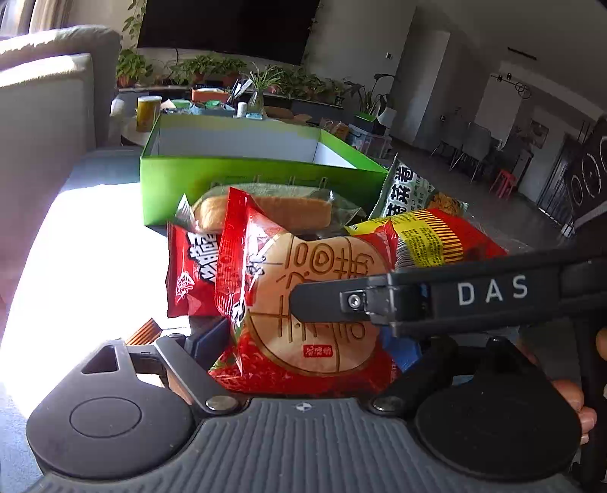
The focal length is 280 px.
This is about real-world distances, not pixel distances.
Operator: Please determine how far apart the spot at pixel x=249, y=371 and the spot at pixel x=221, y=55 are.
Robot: 2.684 m
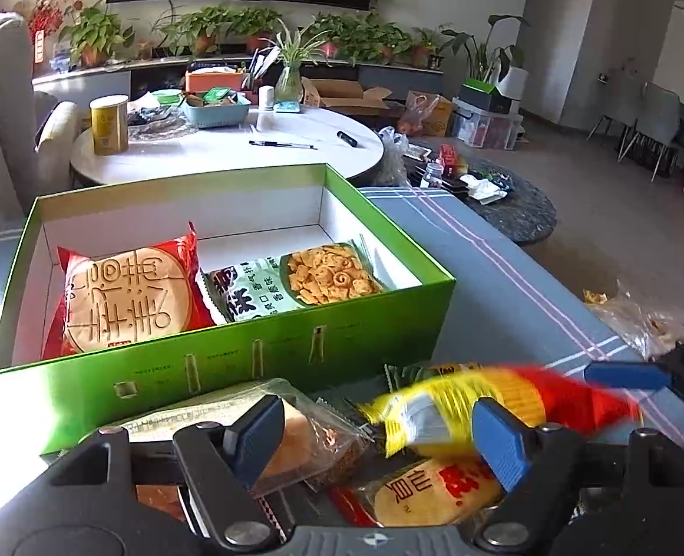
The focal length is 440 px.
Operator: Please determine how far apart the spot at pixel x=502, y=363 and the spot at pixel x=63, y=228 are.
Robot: 0.374 m
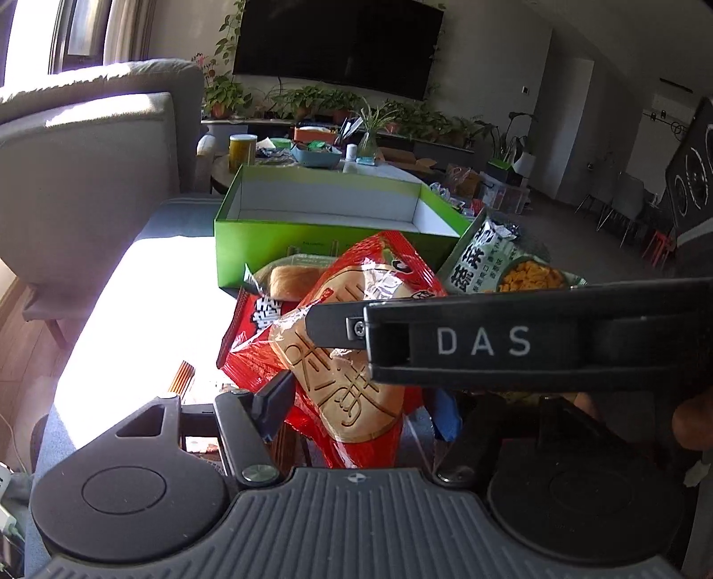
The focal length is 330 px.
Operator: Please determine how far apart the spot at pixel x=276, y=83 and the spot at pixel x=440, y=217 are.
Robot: 2.354 m
